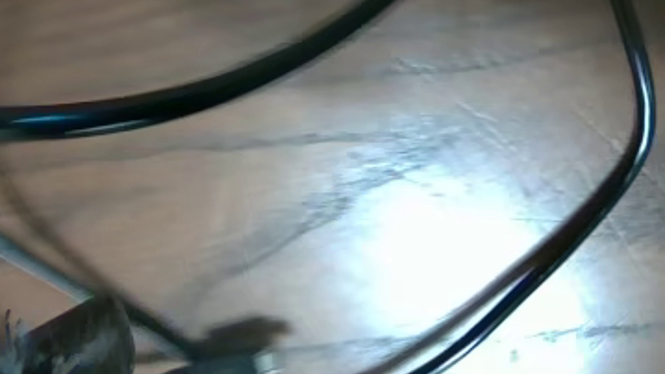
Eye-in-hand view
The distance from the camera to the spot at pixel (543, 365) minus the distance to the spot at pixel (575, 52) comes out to three centimetres.
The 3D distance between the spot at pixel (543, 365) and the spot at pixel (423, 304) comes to four centimetres.
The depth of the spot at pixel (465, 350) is seventeen centimetres.
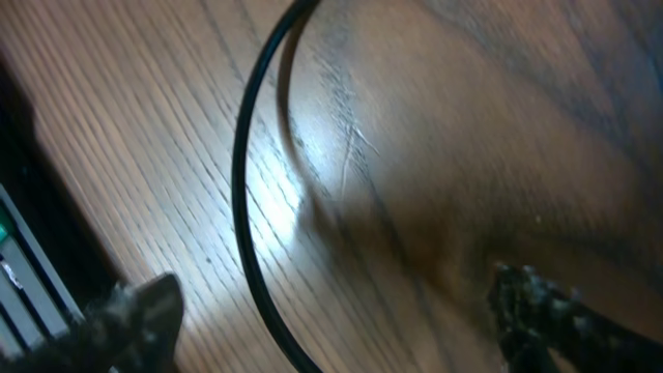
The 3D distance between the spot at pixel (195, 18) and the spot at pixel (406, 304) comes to thirteen centimetres.
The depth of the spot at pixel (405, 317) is twelve centimetres.
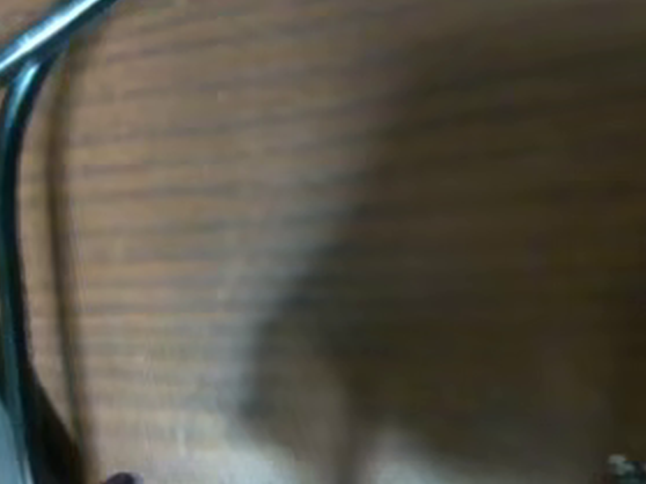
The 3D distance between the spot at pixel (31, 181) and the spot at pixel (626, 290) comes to nine centimetres.
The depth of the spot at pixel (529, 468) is ten centimetres.
